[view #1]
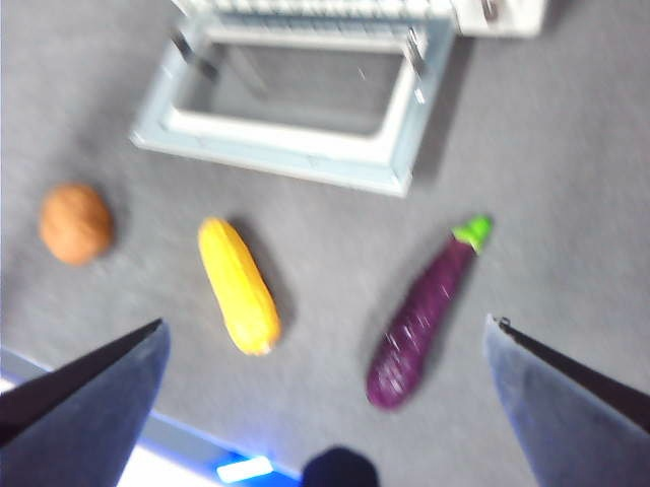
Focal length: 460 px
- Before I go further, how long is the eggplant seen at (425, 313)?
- Around 167mm
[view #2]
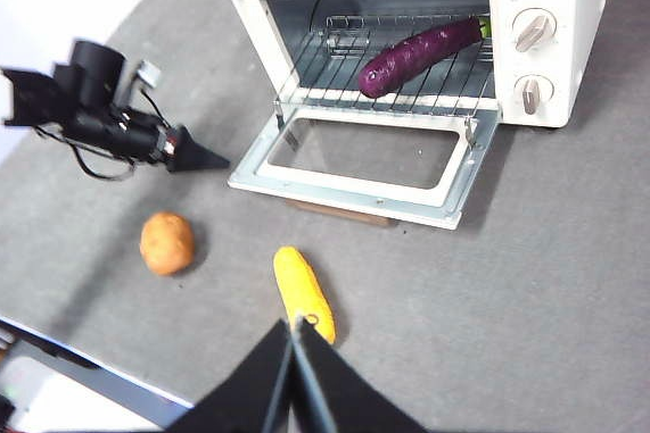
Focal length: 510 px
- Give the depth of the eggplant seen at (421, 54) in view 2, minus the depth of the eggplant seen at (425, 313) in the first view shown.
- 203mm
